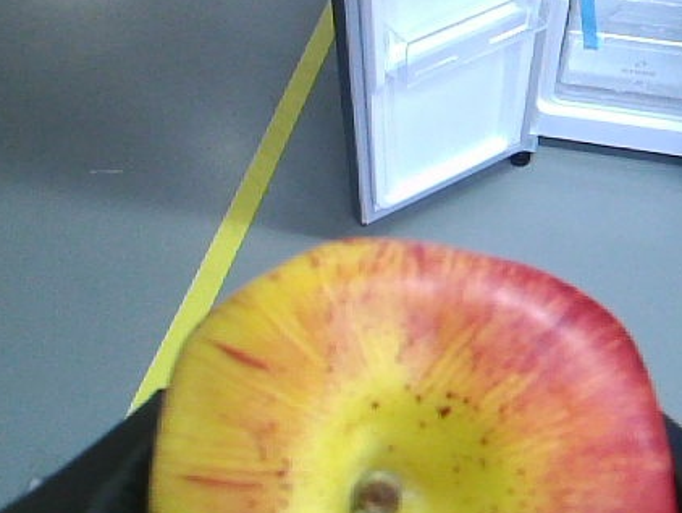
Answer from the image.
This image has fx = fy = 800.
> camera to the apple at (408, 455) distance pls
3.7 in.
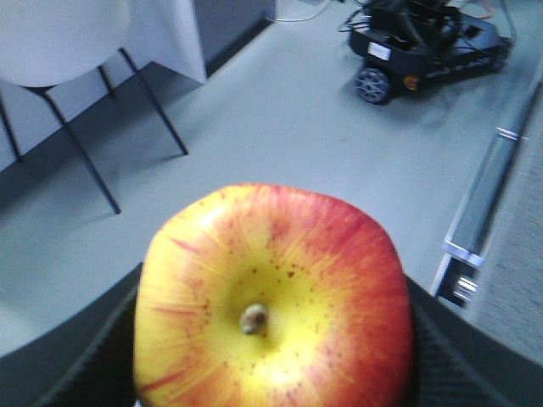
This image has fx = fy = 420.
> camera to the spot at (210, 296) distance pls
3.6 in.
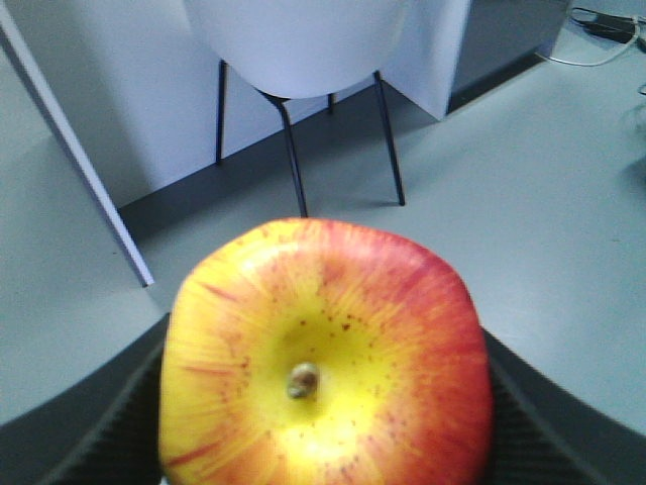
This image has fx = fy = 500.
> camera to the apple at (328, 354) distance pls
3.8 in.
